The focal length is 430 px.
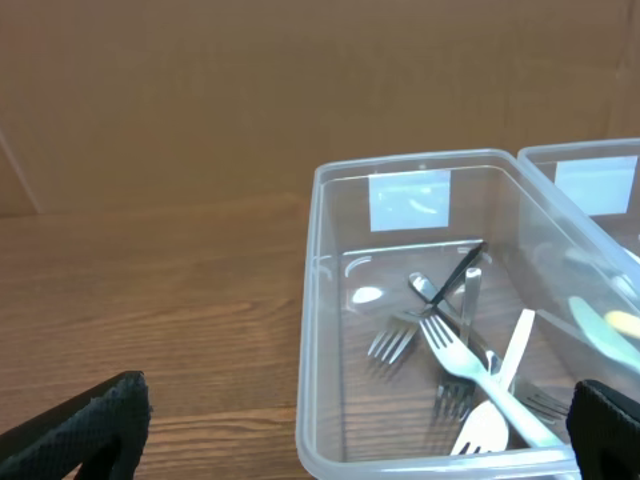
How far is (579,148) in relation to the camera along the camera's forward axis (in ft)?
1.29

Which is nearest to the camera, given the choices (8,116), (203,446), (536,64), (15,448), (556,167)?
(15,448)

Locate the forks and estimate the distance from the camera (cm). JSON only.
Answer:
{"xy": [460, 367], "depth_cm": 28.5}

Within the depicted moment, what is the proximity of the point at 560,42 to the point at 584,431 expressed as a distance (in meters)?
0.57

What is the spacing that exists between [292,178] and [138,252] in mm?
223

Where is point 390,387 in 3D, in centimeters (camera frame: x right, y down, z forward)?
(5.0, 10.4, 30.2)

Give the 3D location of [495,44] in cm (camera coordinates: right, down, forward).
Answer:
(21.9, -24.4, 52.0)

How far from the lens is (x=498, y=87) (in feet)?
1.79

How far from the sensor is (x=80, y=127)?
0.59 metres

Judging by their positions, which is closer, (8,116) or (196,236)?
(196,236)

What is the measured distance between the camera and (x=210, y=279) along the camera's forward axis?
45.3cm

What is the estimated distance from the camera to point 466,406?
0.912ft

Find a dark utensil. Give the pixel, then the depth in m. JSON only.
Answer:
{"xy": [456, 274], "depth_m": 0.396}

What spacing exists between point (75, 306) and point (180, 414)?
0.20 m

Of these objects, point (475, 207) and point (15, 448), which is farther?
point (475, 207)

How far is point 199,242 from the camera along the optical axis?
1.723 feet

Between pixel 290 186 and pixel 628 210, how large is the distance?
419 millimetres

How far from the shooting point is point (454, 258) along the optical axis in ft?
1.41

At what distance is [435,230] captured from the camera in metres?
0.44
